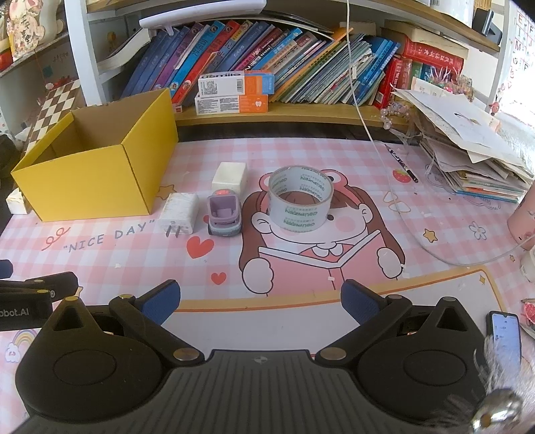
Is the small toy car narrow enough for the fingers, given they open to 9 centimetres?
A) No
B) Yes
Answer: B) Yes
Relative to the tape near (294, 217), how far left/right, up/down and forward/back is the small toy car near (223, 204), using the camera's directions?
A) 8.2 centimetres to the left, 1.6 centimetres up, 0.3 centimetres back
B) 8.2 centimetres to the right, 1.6 centimetres up, 0.3 centimetres back
Answer: A) 8.2 centimetres to the left, 1.6 centimetres up, 0.3 centimetres back
Using the wrist camera's axes, express the position of the white block near (231, 175) relative to the small toy car near (223, 204) as left/right, up/down and forward/back distances.
A) 0.2 centimetres to the right, 4.4 centimetres down, 5.3 centimetres forward
B) 0.2 centimetres to the right, 4.4 centimetres up, 5.3 centimetres forward
Answer: B) 0.2 centimetres to the right, 4.4 centimetres up, 5.3 centimetres forward
